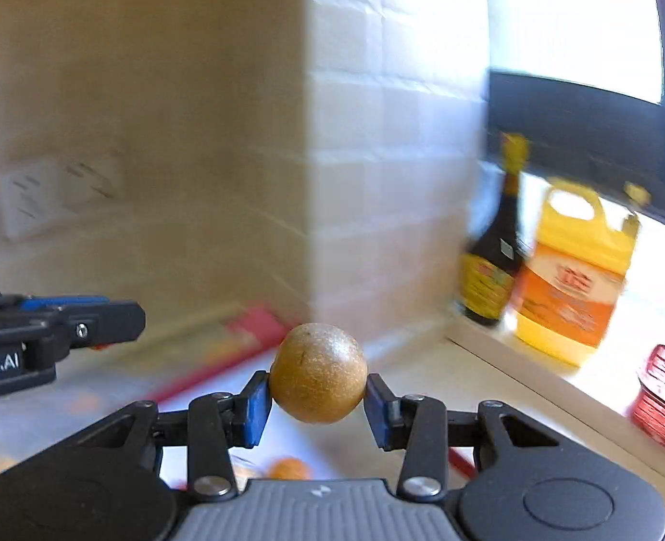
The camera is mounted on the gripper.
Q1. What's the camera's distance to the round brown fruit at (318, 372)? Tell me briefly.
A1. Depth: 11.9 cm.

Q2. How far does the surface at (532, 225) sit from the round brown fruit at (318, 372)? Tell me briefly.
A2. Around 41.2 cm.

Q3. what is distance of the surface at (119, 83) to the camera
Answer in a sentence.
A3. It's 33.4 cm away.

Q4. Which is at a greater distance from the camera, the surface at (532, 225) or the surface at (150, 59)? Answer in a sentence.
A4. My answer is the surface at (532, 225).

